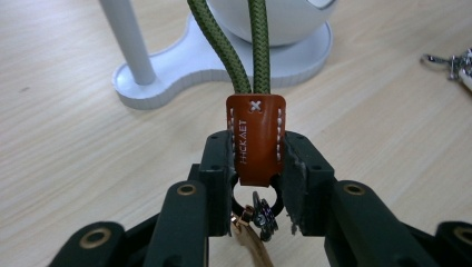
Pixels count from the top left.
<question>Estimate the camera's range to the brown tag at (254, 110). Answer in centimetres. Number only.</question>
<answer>9.7</answer>
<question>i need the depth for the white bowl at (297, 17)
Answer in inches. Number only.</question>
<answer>7.9</answer>
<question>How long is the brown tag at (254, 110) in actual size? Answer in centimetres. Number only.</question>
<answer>3.9</answer>
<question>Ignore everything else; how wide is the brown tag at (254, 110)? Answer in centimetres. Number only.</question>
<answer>2.0</answer>
